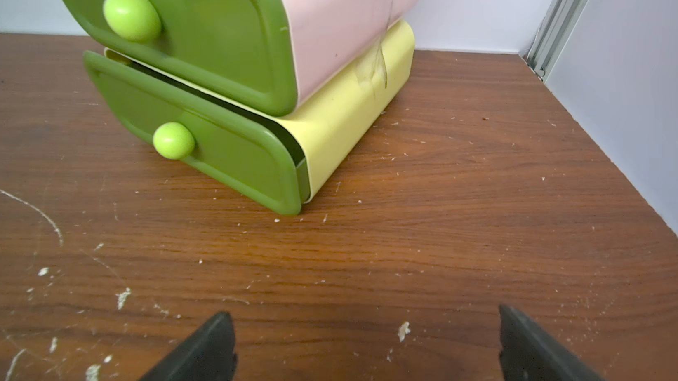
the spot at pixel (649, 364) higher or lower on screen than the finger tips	Lower
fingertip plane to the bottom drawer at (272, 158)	3.6 inches
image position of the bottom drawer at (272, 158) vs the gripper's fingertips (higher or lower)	Higher
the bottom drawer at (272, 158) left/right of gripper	Left
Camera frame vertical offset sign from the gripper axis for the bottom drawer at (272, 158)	Up
